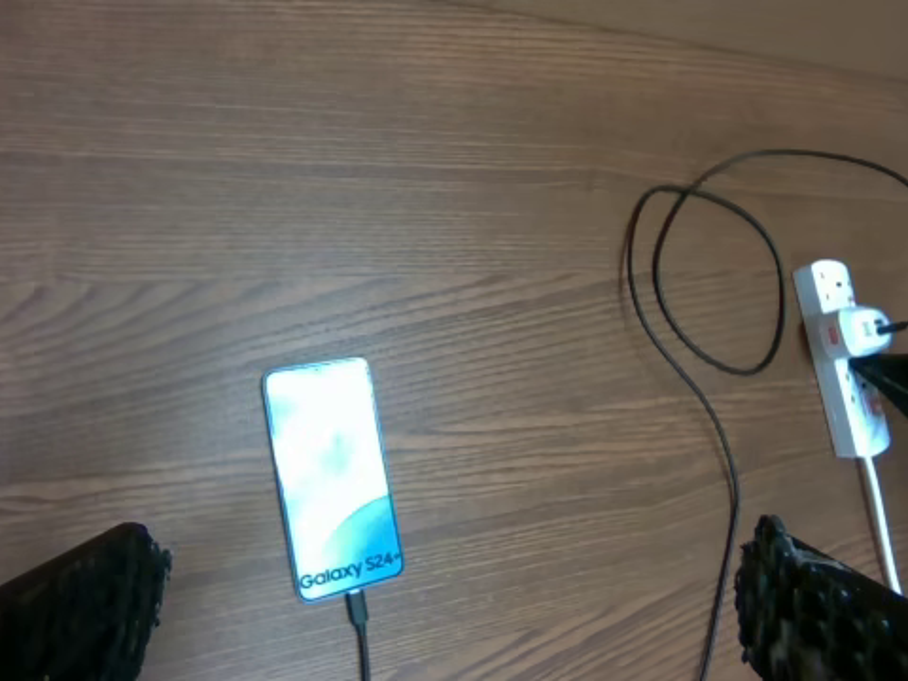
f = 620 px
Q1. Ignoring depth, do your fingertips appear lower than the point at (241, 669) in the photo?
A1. No.

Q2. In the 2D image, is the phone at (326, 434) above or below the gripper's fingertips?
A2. In the 2D image, the phone at (326, 434) is above the gripper's fingertips.

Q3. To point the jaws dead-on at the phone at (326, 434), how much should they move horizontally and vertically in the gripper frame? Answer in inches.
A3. It's 3.7 inches left and 6.9 inches down in the gripper's frame.

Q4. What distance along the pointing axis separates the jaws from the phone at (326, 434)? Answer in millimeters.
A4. 288 millimeters along the approach axis.

